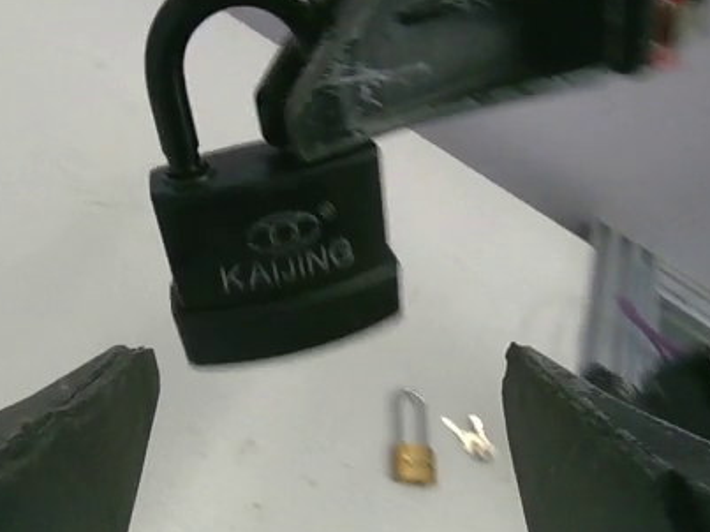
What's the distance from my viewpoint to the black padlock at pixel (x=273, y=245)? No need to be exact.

0.16 m, roughly.

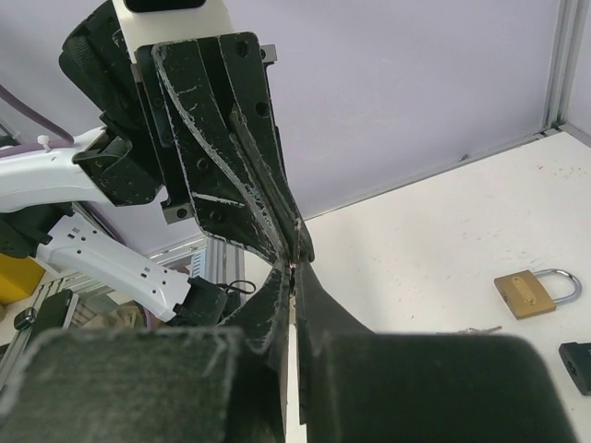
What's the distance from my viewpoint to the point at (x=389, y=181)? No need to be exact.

0.84 m, roughly.

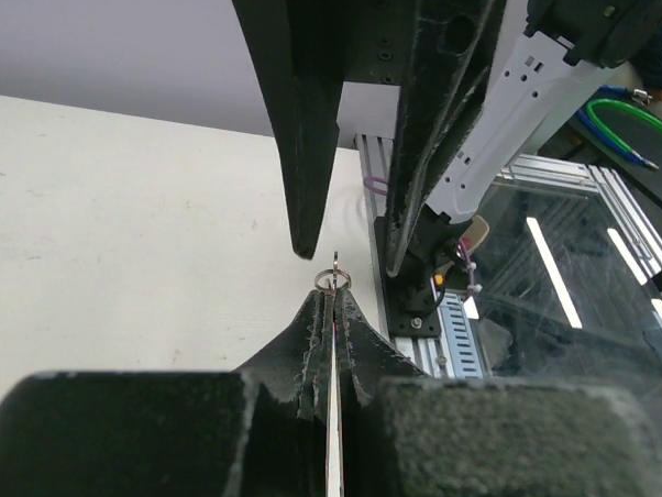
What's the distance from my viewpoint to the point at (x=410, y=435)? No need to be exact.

0.04 m, roughly.

